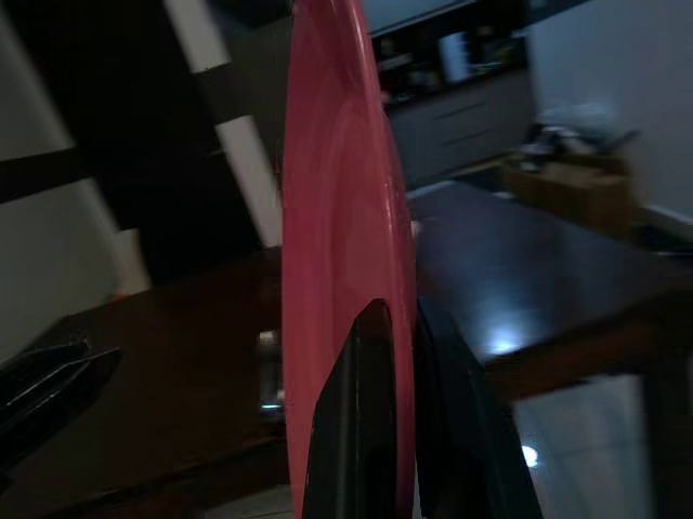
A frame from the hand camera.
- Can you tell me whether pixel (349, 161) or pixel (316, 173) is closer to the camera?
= pixel (349, 161)
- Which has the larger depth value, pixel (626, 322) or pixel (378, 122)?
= pixel (626, 322)
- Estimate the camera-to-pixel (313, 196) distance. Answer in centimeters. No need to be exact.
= 19
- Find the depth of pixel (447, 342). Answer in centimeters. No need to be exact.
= 8
